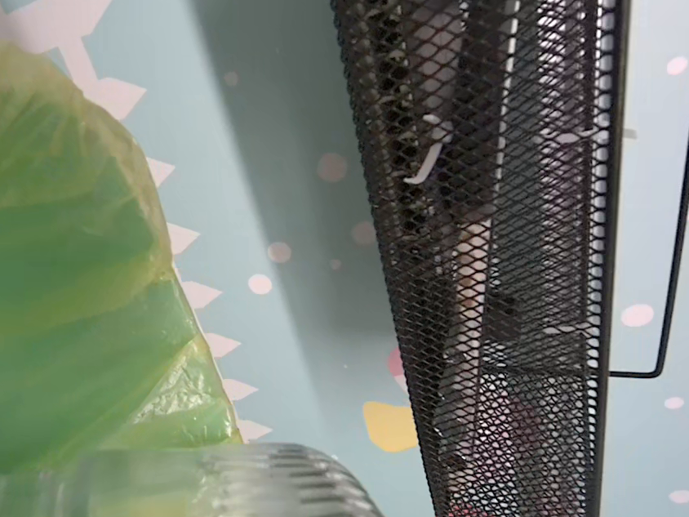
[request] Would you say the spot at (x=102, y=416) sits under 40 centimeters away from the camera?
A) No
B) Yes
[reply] B
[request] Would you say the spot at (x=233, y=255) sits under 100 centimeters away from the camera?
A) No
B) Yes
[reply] B
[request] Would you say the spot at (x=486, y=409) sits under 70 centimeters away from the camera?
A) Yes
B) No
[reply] A
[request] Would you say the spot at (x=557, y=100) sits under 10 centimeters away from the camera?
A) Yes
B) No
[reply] B
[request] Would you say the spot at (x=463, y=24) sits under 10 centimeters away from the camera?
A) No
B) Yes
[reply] A
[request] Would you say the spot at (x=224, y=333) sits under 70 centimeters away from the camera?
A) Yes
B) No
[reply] A
